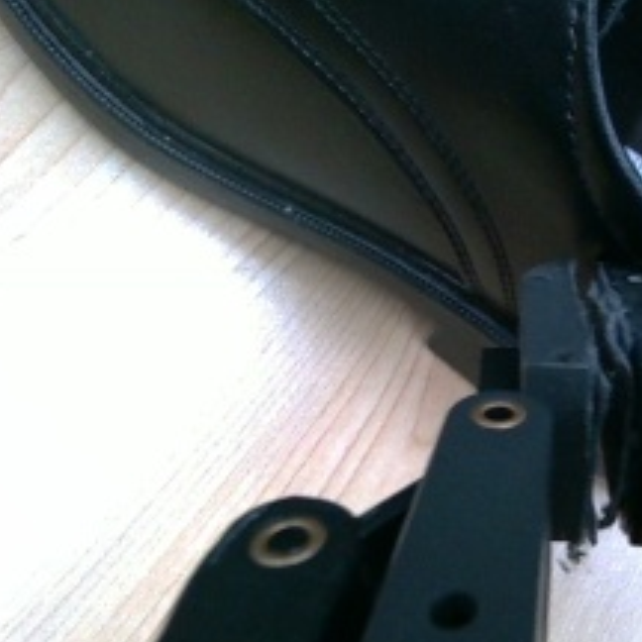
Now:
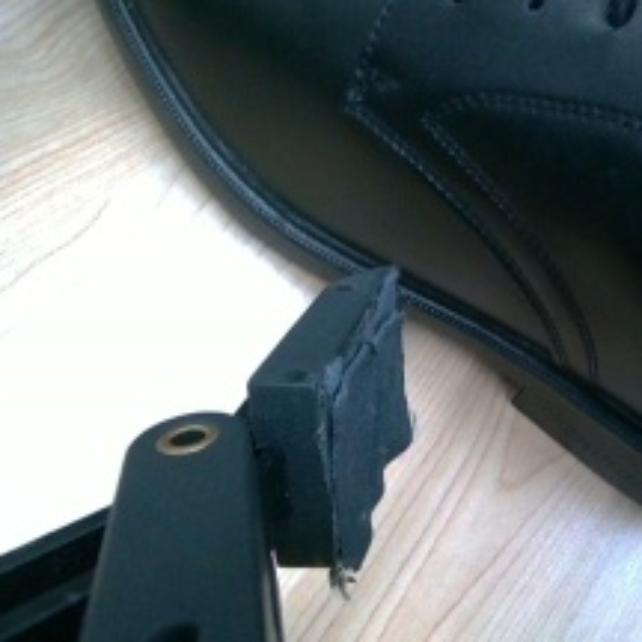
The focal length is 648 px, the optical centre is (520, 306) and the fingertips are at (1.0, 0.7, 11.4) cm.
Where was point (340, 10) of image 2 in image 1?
out of view
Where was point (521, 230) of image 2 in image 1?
[407, 103]
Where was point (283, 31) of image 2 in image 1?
out of view
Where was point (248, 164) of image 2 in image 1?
[92, 48]
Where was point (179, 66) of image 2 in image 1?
out of view
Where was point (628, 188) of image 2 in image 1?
[532, 32]
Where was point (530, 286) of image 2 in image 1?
[424, 181]
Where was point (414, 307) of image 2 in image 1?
[305, 228]
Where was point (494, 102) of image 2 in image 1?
out of view
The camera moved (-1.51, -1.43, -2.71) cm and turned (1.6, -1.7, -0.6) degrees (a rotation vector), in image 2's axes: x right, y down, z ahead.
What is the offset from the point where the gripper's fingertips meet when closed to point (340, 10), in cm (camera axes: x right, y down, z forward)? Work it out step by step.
Match in image 1: out of view, so can't triangulate
Depth by eye ~ 14.0 cm
Right of the camera = (x - centre x) * depth / focal length = (340 - 520) * 14.0 / 648 = -3.9 cm
Down from the camera = (y - centre y) * depth / focal length = (10 - 306) * 14.0 / 648 = -6.4 cm
Offset = (right, down, depth) - fingertips = (-3.9, -6.4, 14.0) - (1.0, 0.7, 11.4) = (-4.9, -7.1, 2.6) cm
If I closed now, would that point be between the fingertips? no
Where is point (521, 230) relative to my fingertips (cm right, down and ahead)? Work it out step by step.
Match in image 1: (407, 103)
Lens distortion: small
With the camera's turn undone = (407, 103) rotated by (-1.6, 1.7, 0.6) degrees = (430, 123)
Disparity in y = 123 - 230 = -107 px
Pixels from centre = 123 - 306 = -183 px
Depth = (focal length * move down - pixels from centre * move ahead) / disparity = (648 * (-1.43) - (-183) * (-2.71)) / (-107) = (-926.64 - 495.93) / (-107) = -1422.57 / (-107) = 13.3 cm
Right of the camera = (x - centre x) * depth / focal length = (521 - 520) * 13.3 / 648 = 0.0 cm
Down from the camera = (y - centre y) * depth / focal length = (230 - 306) * 13.3 / 648 = -1.6 cm
Offset = (right, down, depth) - fingertips = (0.0, -1.6, 13.3) - (1.0, 0.7, 11.4) = (-1.0, -2.3, 1.9) cm
If I closed now, would that point be between the fingertips? no
